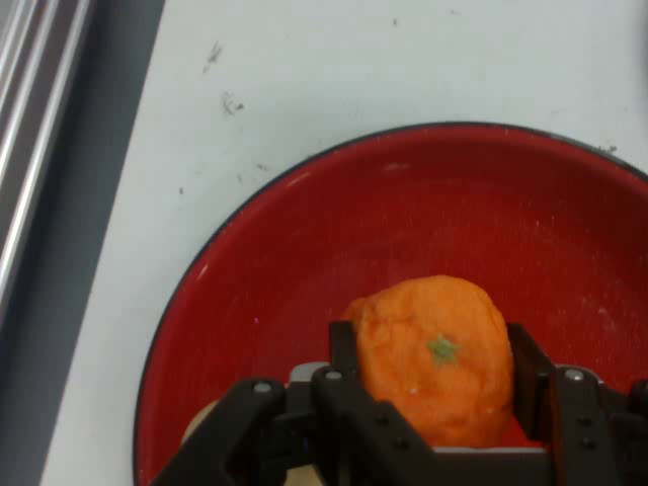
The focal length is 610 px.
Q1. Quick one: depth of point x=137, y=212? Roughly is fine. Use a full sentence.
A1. From where the picture was taken, point x=137, y=212 is about 13 inches away.

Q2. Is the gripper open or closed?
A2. The gripper is partly open, with its fingers on either side of an object.

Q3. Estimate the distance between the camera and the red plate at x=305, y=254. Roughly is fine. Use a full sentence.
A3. Judging by eye, the red plate at x=305, y=254 is 11 inches from the camera.

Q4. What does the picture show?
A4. A black gripper has its fingers around an orange, round, fruit-like object with a green spot, over a red dish on a white surface.

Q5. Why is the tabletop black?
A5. It isn't; it's white with dark marks.

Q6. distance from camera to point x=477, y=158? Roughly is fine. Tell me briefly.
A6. The depth of point x=477, y=158 is 10 inches.

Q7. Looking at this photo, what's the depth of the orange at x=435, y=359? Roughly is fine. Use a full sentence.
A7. The estimated depth of the orange at x=435, y=359 from the camera is 6 inches.

